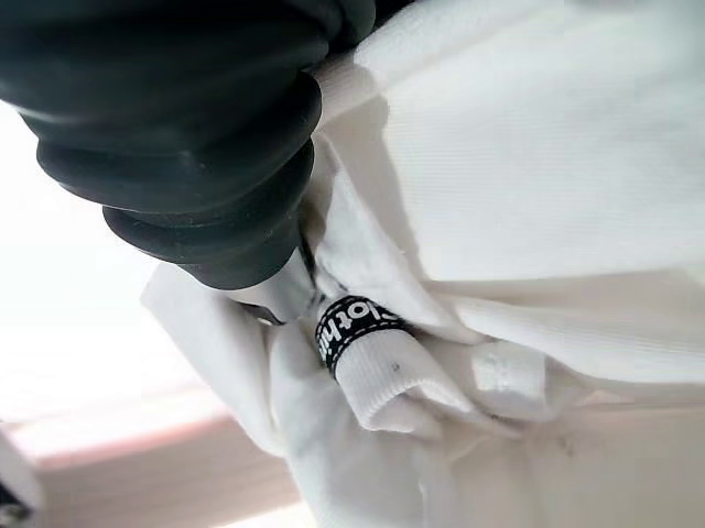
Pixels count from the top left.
<question>Estimate the camera's range to point [262, 56]. Answer in mm.</question>
<answer>Seen from the camera, point [262, 56] lies at a depth of 66 millimetres.</answer>
<question>Estimate the distance between the camera and point [310, 32]. Answer in mm.</question>
<answer>Point [310, 32] sits 69 millimetres from the camera.</answer>
<question>How far off is point [99, 157] from whoever took this picture, in mm?</question>
<answer>The distance from the camera to point [99, 157] comes out to 73 millimetres.</answer>
<question>Measure point [262, 56] to point [310, 32], straight line. Answer in mm.</question>
<answer>Point [310, 32] lies at a distance from point [262, 56] of about 12 millimetres.</answer>
<question>depth from camera for point [130, 44]
Answer in mm.</question>
<answer>The camera is separated from point [130, 44] by 55 millimetres.</answer>
<question>Point [161, 117] is less than 30 millimetres from camera, true? Answer yes or no.</question>
<answer>No</answer>
<question>Can you tell how far point [40, 70] is from the camera, in mm?</question>
<answer>The camera is separated from point [40, 70] by 55 millimetres.</answer>
